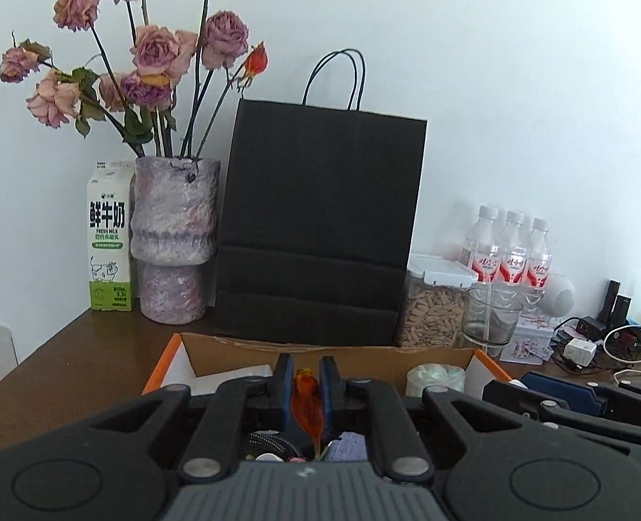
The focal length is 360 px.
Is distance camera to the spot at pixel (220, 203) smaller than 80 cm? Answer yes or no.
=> Yes.
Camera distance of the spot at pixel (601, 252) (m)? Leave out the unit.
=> 0.614
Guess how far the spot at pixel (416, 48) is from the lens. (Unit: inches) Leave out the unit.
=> 20.2
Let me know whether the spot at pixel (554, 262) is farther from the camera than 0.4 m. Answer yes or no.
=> Yes.
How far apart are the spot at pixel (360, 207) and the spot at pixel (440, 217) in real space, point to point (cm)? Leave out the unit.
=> 19.7
